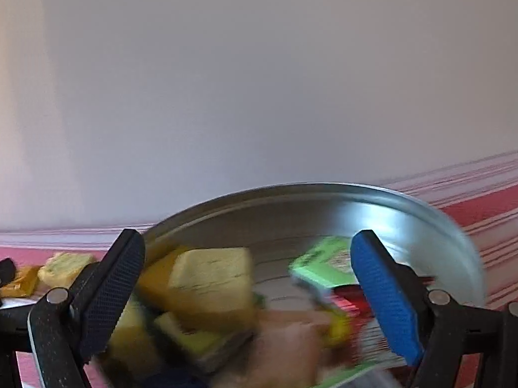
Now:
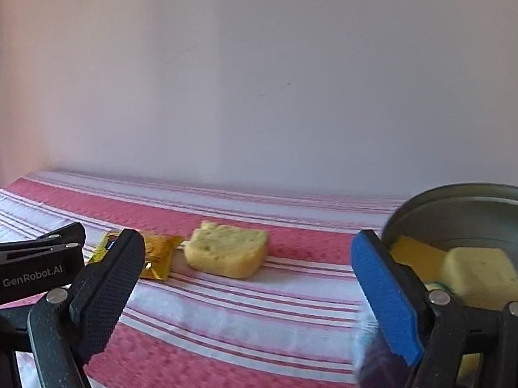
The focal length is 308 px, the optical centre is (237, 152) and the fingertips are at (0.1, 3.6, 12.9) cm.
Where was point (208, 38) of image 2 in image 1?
[56, 104]
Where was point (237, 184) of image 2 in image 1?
[102, 221]
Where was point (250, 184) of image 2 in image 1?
[113, 219]
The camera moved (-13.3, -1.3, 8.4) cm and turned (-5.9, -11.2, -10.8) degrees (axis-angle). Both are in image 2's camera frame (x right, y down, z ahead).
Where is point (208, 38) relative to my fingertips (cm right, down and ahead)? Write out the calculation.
Match in image 1: (56, 104)
Lens distortion: too large to triangulate
Estimated depth ≈ 33.2 cm
Right of the camera ≈ -3.3 cm
Down from the camera ≈ -13.0 cm
Offset = (right, down, depth) - fingertips = (-3.3, -13.0, 33.2) - (0.1, 3.6, 12.9) = (-3.4, -16.6, 20.3) cm
Between the fingers? no
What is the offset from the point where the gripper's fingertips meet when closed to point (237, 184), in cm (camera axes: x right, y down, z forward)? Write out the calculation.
Match in image 1: (102, 221)
Lens distortion: too large to triangulate
Estimated depth ≈ 38.3 cm
Right of the camera = (x - centre x) × depth / focal length = (237 - 237) × 38.3 / 308 = 0.0 cm
Down from the camera = (y - centre y) × depth / focal length = (184 - 152) × 38.3 / 308 = 4.0 cm
Offset = (right, down, depth) - fingertips = (0.0, 4.0, 38.3) - (0.1, 3.6, 12.9) = (-0.1, 0.4, 25.4) cm
Between the fingers? no
